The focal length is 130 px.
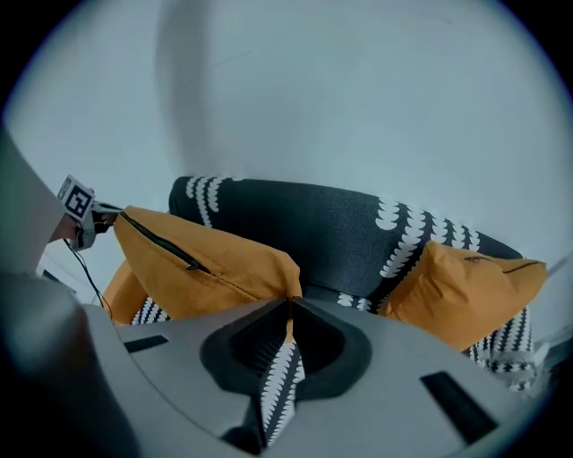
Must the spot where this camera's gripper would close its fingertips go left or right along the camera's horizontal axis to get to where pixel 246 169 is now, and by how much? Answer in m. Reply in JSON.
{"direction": "left", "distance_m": 0.110}

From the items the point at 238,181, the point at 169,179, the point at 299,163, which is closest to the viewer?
the point at 299,163

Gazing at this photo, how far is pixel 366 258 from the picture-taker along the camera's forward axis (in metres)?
0.292

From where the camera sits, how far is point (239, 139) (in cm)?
27.4

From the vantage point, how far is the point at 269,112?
214 mm

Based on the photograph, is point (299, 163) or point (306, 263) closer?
point (299, 163)

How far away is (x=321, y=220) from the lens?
0.300m

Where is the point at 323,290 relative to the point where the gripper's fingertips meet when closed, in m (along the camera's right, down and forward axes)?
(0.114, 0.140, 0.303)

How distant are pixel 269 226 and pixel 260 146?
198mm

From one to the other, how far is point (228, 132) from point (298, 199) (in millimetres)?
238

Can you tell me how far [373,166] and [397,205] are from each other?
95mm

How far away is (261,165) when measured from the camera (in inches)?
12.16

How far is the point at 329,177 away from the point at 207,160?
357mm

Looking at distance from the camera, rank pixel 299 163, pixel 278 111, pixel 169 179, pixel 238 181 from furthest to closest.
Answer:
pixel 169 179
pixel 238 181
pixel 299 163
pixel 278 111

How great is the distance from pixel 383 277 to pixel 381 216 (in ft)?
0.540

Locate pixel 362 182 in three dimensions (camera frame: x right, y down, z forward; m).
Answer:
(0.153, -0.103, 0.261)

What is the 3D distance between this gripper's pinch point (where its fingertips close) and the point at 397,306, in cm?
25.4

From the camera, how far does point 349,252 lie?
12.07 inches

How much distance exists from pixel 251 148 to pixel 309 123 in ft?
0.479

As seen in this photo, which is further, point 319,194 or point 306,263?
point 306,263

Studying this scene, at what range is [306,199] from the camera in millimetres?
299

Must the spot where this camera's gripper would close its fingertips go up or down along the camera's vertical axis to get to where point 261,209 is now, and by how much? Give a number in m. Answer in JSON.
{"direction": "up", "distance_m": 0.107}

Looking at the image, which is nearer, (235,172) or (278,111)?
(278,111)

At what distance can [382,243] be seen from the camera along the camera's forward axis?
0.258 meters

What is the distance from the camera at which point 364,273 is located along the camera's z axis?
315 mm

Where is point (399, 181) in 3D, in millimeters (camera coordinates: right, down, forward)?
(225, -103, 225)

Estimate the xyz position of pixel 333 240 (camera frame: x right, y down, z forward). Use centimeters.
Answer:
(10.1, 2.2, 30.8)
